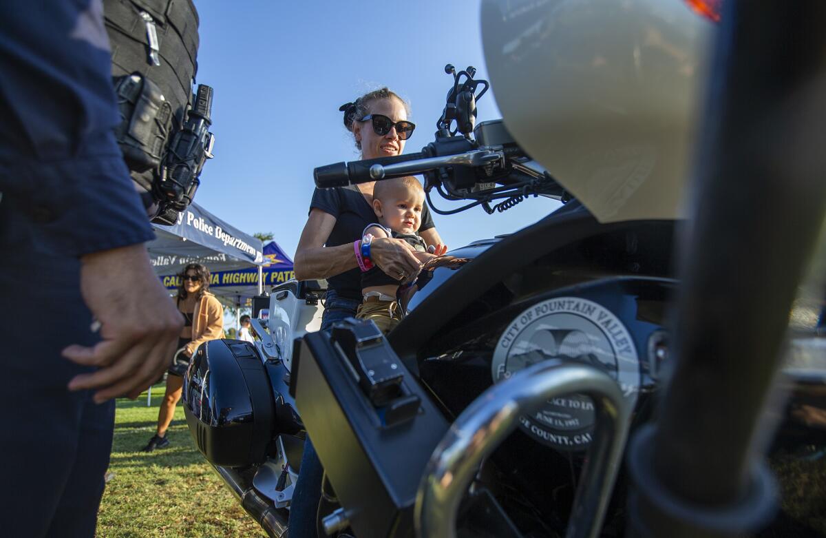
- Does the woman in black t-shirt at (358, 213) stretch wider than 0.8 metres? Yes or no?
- No
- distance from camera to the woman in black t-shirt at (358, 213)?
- The woman in black t-shirt at (358, 213) is at a depth of 1.50 metres.
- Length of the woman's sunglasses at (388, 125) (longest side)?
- End to end, the woman's sunglasses at (388, 125) spans about 0.13 metres.
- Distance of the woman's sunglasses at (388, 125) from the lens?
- The distance between the camera and the woman's sunglasses at (388, 125) comes out to 1.39 metres.
